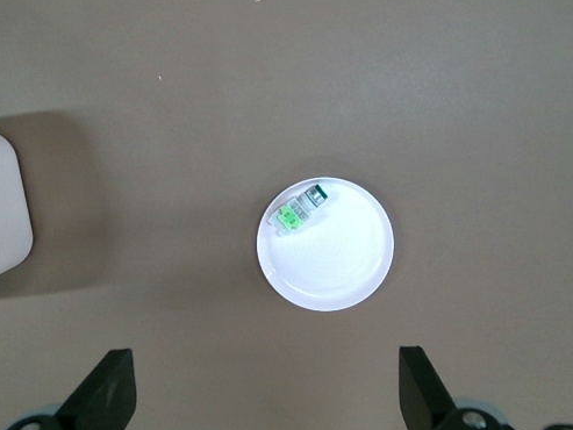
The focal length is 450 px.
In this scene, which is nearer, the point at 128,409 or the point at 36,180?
the point at 128,409

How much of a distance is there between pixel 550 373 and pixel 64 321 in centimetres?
70.6

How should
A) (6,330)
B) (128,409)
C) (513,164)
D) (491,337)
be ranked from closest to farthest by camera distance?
(128,409) → (513,164) → (491,337) → (6,330)

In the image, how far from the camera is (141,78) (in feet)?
1.996

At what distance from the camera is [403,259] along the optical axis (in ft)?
2.039

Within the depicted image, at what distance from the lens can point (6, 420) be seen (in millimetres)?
716

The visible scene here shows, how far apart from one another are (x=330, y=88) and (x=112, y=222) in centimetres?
36.0

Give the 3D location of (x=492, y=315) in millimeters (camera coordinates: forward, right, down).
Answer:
(625, 287, 140)

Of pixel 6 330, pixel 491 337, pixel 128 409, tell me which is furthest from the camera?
pixel 6 330

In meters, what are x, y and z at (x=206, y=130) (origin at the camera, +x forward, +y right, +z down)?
(0.614, -0.109, -0.116)

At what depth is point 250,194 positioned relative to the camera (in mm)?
624

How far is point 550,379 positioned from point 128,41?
75.2 cm

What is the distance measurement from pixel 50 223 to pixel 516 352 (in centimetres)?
68.9

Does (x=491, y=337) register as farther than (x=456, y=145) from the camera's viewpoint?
Yes

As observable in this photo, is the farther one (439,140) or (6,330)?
(6,330)

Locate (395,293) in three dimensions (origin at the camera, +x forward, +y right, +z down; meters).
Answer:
(0.631, 0.153, 0.109)

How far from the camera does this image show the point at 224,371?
2.204ft

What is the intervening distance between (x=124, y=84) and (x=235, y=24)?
0.172 meters

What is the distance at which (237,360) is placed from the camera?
0.667m

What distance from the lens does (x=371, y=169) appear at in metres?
0.604

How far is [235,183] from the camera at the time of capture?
0.623m

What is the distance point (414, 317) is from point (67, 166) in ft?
1.749

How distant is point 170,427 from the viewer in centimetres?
69.5
